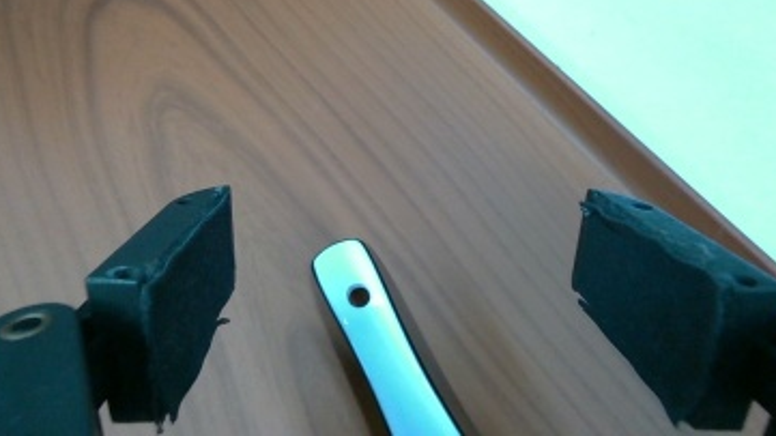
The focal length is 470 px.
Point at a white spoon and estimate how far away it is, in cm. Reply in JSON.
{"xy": [381, 349], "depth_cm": 12.1}
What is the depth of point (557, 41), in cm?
18.3
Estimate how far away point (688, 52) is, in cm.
17.7
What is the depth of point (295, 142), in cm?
16.4
